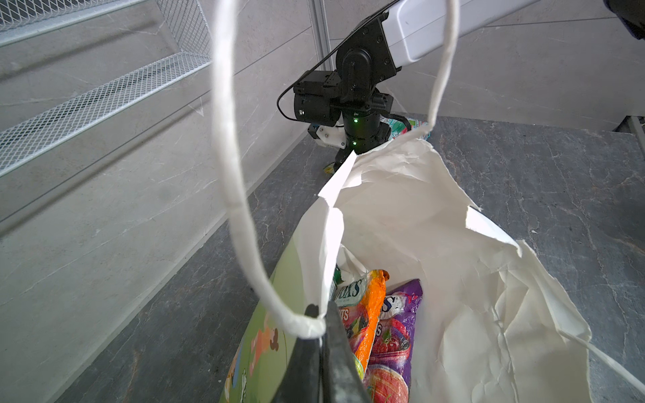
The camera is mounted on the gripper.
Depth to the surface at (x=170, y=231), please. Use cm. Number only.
46.1

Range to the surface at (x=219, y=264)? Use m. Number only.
0.445

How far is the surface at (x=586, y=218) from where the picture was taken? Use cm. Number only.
35.8

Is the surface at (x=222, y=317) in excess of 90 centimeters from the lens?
Nope.

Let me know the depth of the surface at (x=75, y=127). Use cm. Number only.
24.5

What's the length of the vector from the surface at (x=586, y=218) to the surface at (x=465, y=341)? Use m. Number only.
0.306

